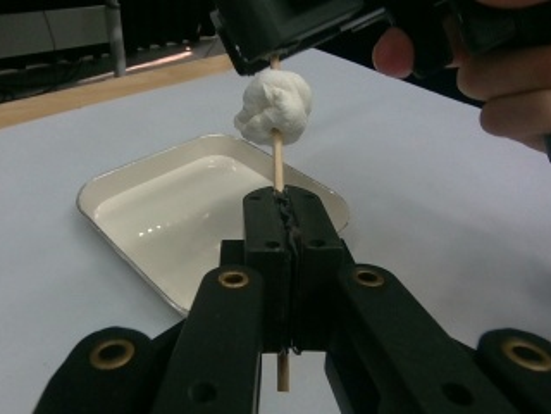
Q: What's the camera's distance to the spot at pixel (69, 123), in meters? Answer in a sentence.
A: It's 0.340 m away.
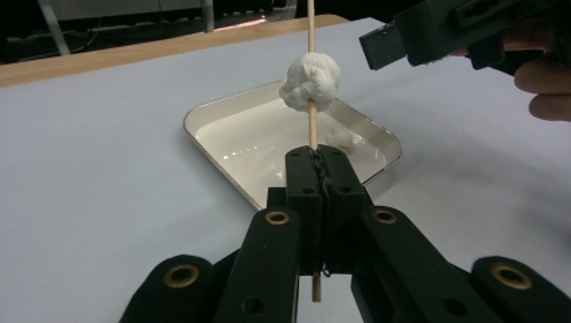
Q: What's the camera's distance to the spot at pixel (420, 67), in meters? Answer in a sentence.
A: It's 0.434 m away.
